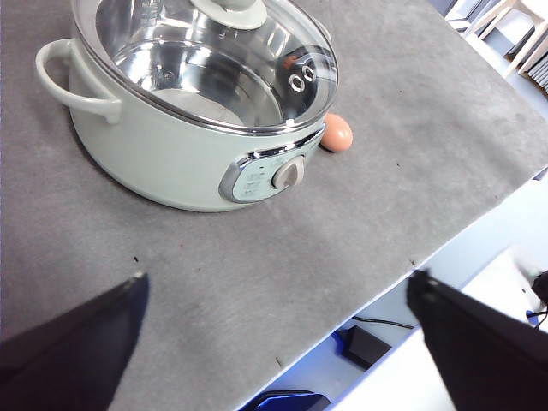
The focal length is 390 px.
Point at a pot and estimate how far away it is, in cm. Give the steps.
Position in the image: (163, 145)
Edge pixels: (67, 106), (330, 106)
Size in the image = 330 - 67 = 263 px
Actual size ~ 21.1 cm
Distance from the camera = focal length * actual size / size in the image = 390 * 21.1 / 263 = 31.3 cm
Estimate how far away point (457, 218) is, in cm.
56.4
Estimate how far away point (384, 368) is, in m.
0.391
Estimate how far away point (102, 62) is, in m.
0.279
